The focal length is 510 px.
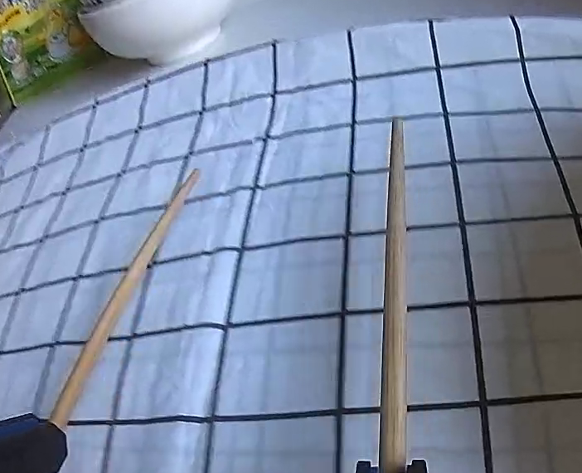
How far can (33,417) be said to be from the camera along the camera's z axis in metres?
0.162

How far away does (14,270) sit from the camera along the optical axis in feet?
0.928

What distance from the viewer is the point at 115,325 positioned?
22.0 cm

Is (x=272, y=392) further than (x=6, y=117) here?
No

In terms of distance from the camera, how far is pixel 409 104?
0.263m

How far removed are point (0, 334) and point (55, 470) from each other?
4.97 inches

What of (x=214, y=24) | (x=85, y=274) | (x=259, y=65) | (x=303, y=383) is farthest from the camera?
(x=214, y=24)

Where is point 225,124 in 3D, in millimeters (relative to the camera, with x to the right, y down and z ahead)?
(-40, -68, 299)

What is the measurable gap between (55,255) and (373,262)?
0.605ft

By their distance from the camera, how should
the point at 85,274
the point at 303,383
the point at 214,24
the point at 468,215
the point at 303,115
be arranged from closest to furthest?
1. the point at 303,383
2. the point at 468,215
3. the point at 85,274
4. the point at 303,115
5. the point at 214,24

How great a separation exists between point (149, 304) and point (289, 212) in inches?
2.93

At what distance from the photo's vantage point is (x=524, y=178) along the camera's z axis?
8.16 inches

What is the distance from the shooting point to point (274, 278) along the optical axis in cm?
20.8

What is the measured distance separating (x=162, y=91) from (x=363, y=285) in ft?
0.711

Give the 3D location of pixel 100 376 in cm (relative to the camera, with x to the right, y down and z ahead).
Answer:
(-8.4, 5.5, 20.4)

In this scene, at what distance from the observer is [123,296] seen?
0.739 ft

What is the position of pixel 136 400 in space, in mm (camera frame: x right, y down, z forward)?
(-63, 61, 190)

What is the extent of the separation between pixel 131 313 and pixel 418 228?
0.130 m

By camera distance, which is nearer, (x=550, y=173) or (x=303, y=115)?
(x=550, y=173)

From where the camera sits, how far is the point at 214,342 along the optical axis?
0.642 ft

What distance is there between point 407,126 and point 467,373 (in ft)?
0.457

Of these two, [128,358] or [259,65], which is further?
[259,65]

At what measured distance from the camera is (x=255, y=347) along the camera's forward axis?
189 mm
